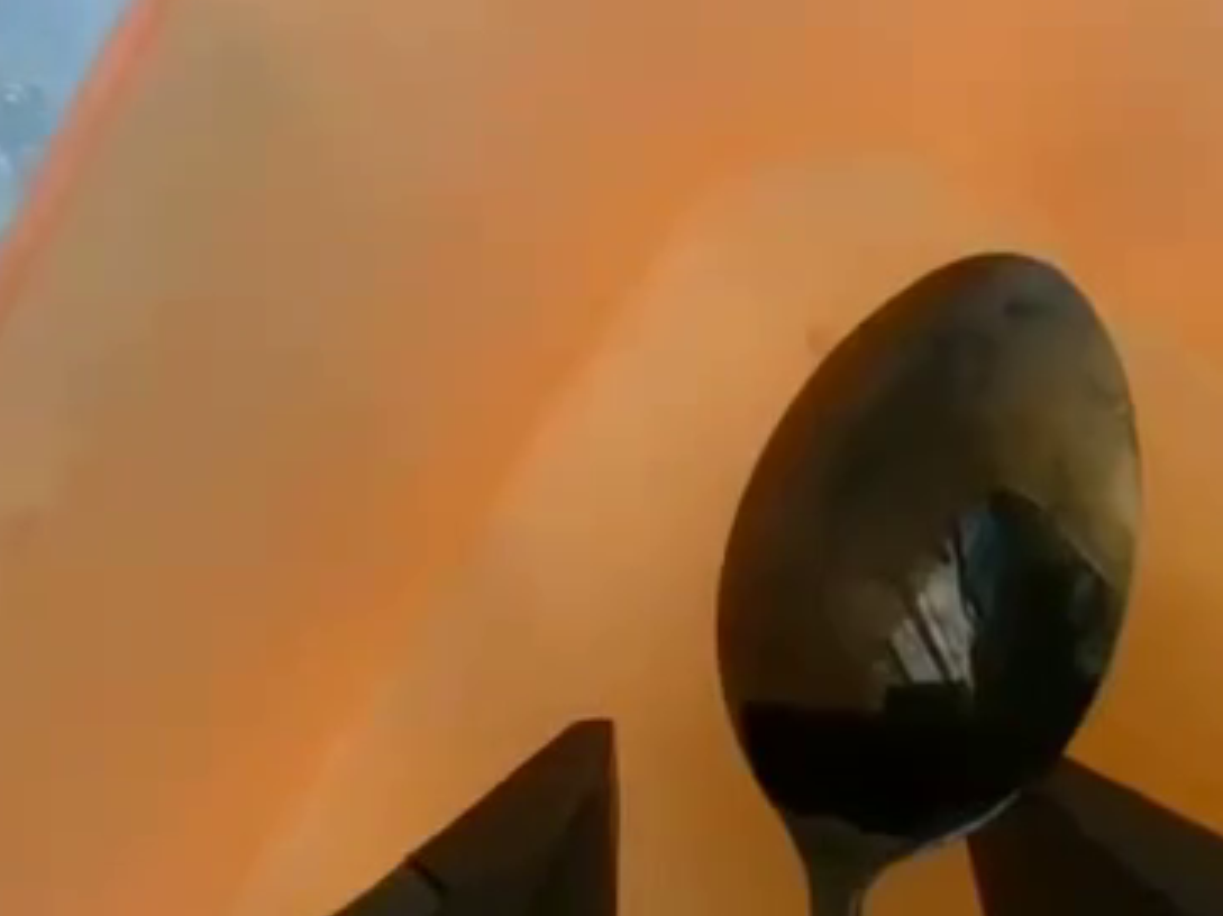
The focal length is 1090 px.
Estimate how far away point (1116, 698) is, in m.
0.121
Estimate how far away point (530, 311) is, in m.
0.157
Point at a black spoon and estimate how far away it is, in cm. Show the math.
Pixel: (931, 550)
Edge pixels: (719, 617), (1034, 785)
Span in the image = √((1034 − 719)² + (785 − 617)²) = 357 px
Actual span ≈ 3.0 cm
Distance from the camera = focal length × actual span / span in the image = 1090 × 3.0 / 357 = 9.2 cm
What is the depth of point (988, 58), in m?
0.131
